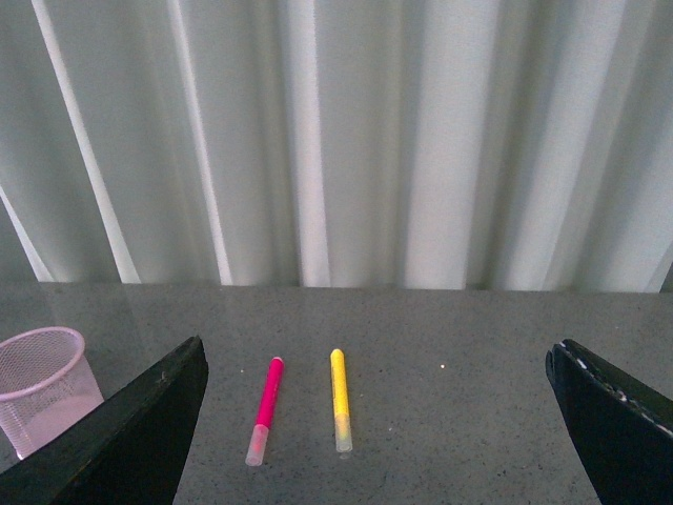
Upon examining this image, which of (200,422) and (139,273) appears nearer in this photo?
(200,422)

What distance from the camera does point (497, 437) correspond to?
1.338 feet

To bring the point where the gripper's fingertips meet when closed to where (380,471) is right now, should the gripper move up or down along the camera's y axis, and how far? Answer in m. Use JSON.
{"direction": "down", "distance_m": 0.172}

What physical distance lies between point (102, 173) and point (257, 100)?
23.1 cm

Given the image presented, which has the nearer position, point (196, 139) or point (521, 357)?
point (521, 357)

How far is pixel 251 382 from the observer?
481 mm

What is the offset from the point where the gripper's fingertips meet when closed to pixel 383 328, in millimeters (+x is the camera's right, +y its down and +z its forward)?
(54, 73, 461)

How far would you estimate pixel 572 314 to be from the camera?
1.922ft

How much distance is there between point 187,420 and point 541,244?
602mm

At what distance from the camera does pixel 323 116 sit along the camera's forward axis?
52.1 cm

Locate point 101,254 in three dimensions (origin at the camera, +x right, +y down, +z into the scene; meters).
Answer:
(-0.395, -0.006, 0.697)

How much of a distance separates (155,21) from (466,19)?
37.5cm

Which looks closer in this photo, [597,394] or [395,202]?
[597,394]

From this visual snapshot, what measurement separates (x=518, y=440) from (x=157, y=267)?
0.566 m

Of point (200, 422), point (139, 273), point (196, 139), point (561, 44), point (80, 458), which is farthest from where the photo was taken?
point (139, 273)

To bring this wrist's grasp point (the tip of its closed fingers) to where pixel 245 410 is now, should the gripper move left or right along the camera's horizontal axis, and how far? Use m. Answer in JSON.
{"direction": "left", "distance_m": 0.105}

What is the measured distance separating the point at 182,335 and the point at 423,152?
403mm

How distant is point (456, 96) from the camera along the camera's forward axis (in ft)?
1.665

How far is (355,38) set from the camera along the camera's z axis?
1.606 feet

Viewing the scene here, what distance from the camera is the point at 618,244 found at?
0.609m

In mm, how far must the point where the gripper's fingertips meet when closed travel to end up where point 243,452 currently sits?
355

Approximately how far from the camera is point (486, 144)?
0.554m

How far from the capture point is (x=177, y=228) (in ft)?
2.202

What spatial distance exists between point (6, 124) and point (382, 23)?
50.8 cm

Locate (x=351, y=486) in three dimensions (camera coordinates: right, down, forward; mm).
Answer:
(13, 202, 368)

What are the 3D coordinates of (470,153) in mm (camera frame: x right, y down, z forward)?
(173, -136, 541)

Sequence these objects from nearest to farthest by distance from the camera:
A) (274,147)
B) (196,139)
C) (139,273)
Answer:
(196,139), (274,147), (139,273)
